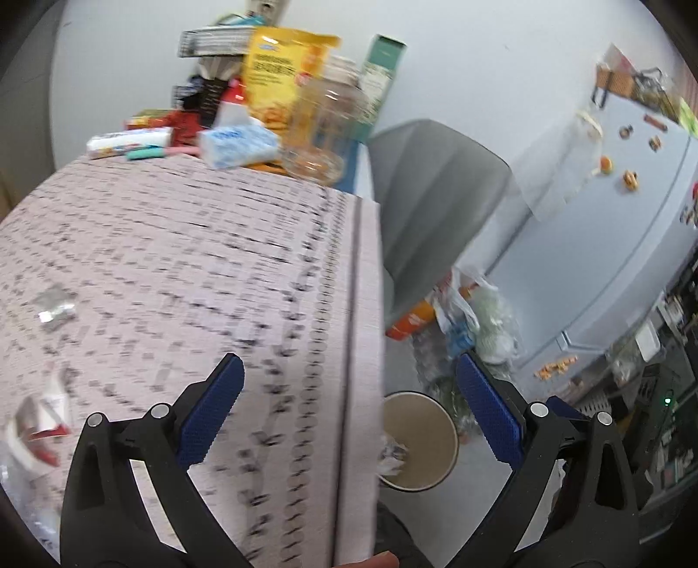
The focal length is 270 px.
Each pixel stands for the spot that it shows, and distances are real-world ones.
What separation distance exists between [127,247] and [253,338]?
0.193 metres

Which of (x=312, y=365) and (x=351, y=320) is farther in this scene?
(x=351, y=320)

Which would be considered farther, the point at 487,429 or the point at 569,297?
the point at 569,297

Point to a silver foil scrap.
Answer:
[56, 308]

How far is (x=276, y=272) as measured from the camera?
10.92 inches

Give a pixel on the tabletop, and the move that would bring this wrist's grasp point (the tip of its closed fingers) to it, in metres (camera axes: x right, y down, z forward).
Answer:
[175, 262], offset (-0.182, -0.053, 0.109)

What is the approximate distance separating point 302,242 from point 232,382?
0.803ft

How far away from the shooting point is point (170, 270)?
23.1cm

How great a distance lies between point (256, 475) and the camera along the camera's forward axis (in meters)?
0.140

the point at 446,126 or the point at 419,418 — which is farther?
the point at 446,126

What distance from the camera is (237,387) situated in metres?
0.101

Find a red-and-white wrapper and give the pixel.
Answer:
[39, 428]

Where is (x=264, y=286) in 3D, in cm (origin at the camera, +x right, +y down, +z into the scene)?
(-8.4, 0.6, 26.0)

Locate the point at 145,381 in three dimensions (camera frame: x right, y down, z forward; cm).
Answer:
(-15.7, 7.9, 15.3)

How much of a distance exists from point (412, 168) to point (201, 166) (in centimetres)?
57.7

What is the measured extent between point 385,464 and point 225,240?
70.2 cm

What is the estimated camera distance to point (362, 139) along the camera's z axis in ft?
2.447

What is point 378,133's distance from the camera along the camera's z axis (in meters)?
0.762

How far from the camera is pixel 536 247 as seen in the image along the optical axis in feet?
2.806

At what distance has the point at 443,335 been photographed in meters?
1.012
